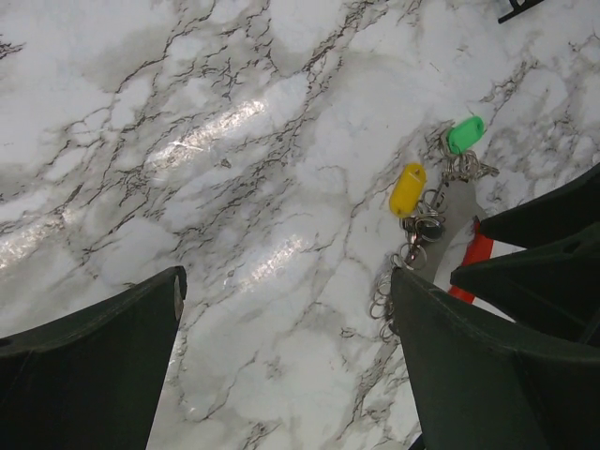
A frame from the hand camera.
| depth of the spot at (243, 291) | 24 centimetres. |
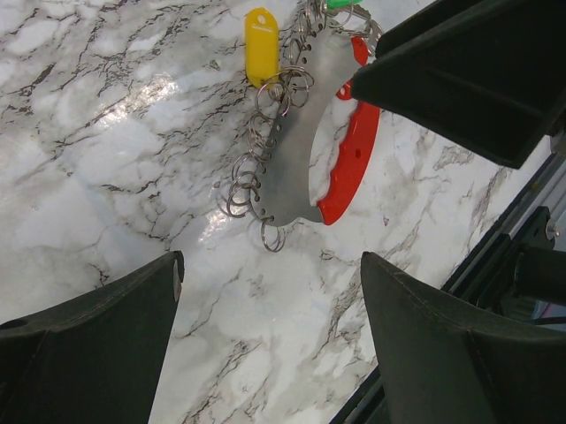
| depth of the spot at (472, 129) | 14 centimetres. |
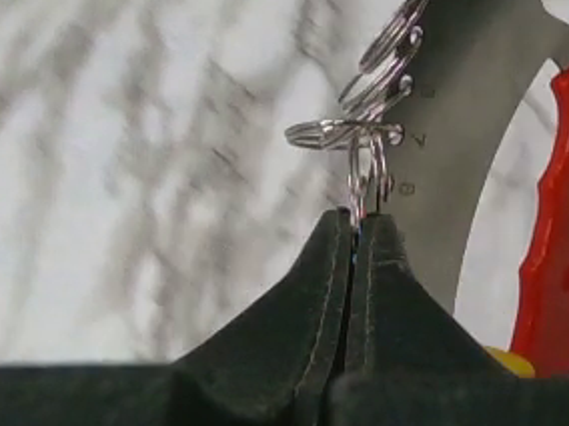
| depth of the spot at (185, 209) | 33 centimetres. |
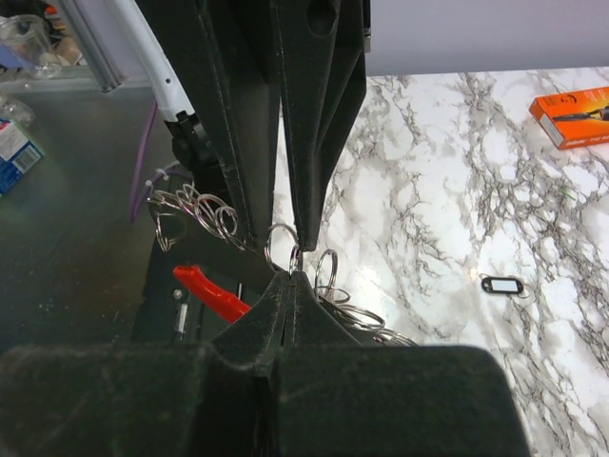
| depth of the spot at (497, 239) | 50 centimetres. |
